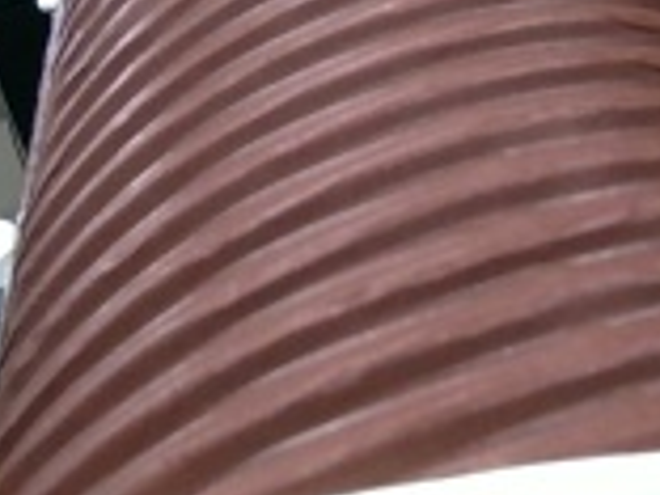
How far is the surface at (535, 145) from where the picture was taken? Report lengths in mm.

55 mm

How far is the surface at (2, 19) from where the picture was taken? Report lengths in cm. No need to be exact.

124 cm

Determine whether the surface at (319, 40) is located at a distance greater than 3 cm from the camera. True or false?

true

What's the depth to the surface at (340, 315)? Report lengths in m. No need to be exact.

0.05 m

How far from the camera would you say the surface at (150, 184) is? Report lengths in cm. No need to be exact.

6 cm

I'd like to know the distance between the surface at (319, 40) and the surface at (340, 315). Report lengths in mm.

20 mm

